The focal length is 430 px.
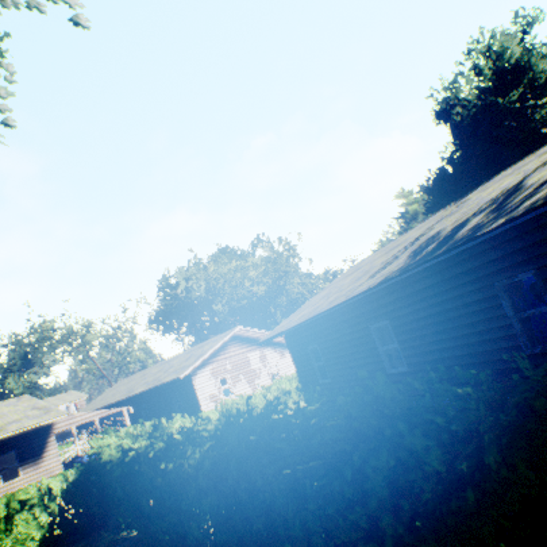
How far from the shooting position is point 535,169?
34.2 feet

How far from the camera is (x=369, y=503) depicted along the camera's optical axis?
2.72m

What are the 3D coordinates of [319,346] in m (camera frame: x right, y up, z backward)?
(1.82, -3.02, -17.57)

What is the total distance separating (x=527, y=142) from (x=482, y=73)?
32.4ft

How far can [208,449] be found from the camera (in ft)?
19.0

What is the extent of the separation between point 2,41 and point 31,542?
15.3 m

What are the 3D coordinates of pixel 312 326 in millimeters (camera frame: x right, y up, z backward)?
(1556, -2210, -17674)

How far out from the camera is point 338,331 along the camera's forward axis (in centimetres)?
1596

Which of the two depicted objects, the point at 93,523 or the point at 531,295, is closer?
the point at 531,295

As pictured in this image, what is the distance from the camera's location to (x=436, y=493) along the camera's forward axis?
264 cm

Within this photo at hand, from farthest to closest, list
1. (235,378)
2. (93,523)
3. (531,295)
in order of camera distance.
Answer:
(235,378) → (93,523) → (531,295)

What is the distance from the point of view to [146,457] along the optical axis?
8.14 m

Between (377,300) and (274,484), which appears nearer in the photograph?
(274,484)

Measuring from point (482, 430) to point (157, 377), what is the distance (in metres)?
32.7

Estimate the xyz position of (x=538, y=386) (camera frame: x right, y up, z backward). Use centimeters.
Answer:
(146, -64, -247)

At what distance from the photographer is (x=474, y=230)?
870cm

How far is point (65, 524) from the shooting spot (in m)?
14.0

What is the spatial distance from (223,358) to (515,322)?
24133mm

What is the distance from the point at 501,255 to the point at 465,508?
311 inches

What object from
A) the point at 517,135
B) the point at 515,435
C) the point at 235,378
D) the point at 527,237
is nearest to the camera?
the point at 515,435

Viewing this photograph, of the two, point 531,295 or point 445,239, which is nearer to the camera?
point 445,239

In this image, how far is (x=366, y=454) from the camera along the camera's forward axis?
307cm

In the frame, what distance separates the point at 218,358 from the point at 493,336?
23.3 meters
